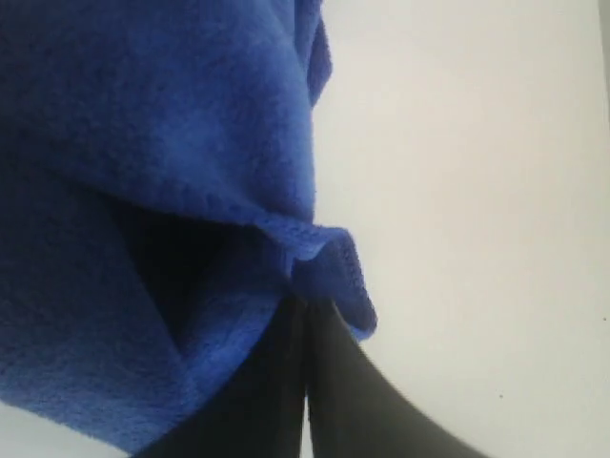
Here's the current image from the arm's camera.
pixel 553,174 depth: 31.0 cm
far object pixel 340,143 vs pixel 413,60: pixel 413,60
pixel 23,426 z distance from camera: 13.2 cm
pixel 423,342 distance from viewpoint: 22.7 cm
